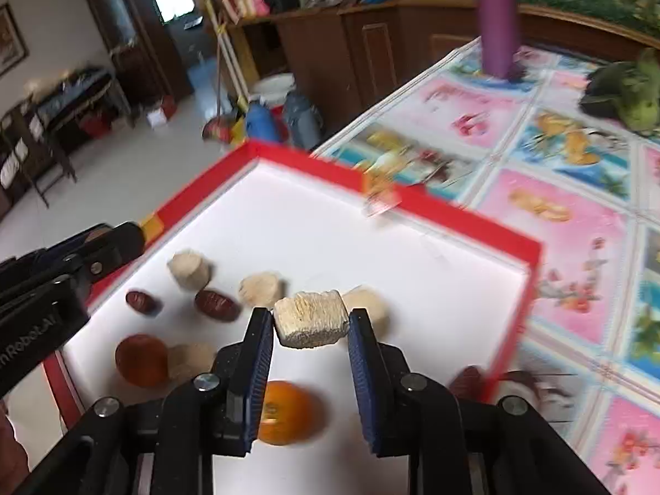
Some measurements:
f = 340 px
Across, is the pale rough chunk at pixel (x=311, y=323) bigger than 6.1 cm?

nope

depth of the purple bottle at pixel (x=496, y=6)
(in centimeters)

32.2 cm

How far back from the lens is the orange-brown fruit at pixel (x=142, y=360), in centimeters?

16.4 cm

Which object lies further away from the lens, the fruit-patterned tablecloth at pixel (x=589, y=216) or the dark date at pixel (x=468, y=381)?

the fruit-patterned tablecloth

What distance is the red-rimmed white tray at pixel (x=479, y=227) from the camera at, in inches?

7.6 in

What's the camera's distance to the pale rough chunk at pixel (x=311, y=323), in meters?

0.113 m

